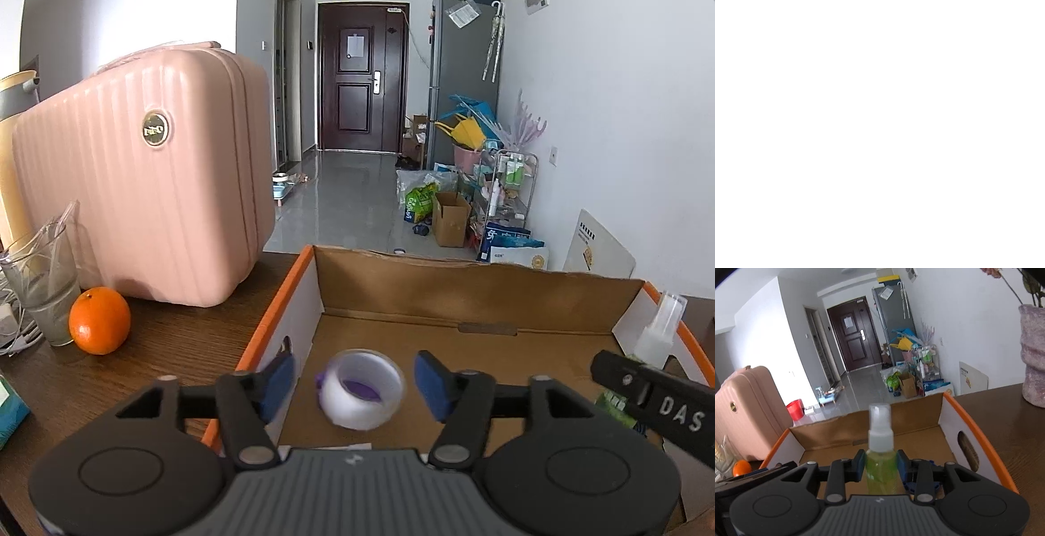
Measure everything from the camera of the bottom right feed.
The scene depth at the box @ 954,424 is 21cm.
The scene depth at the surface at 961,376 is 113cm.
The scene depth at the surface at 873,399 is 239cm.
The scene depth at the surface at 850,359 is 428cm.
The scene depth at the surface at 847,366 is 439cm.
